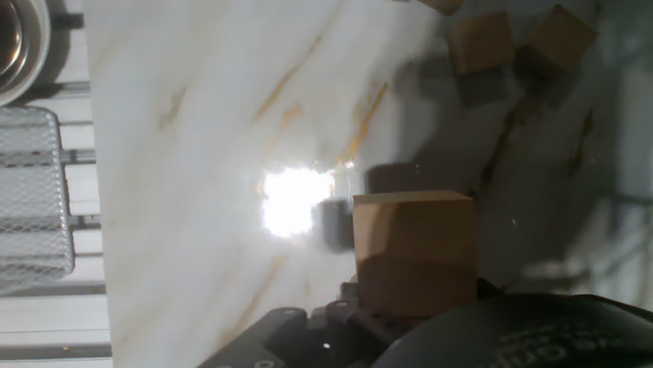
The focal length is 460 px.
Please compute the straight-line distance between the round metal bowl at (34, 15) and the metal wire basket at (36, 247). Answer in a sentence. The actual distance between the round metal bowl at (34, 15) and the metal wire basket at (36, 247) is close to 0.152 m.
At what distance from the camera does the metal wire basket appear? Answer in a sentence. The depth of the metal wire basket is 0.317 m.
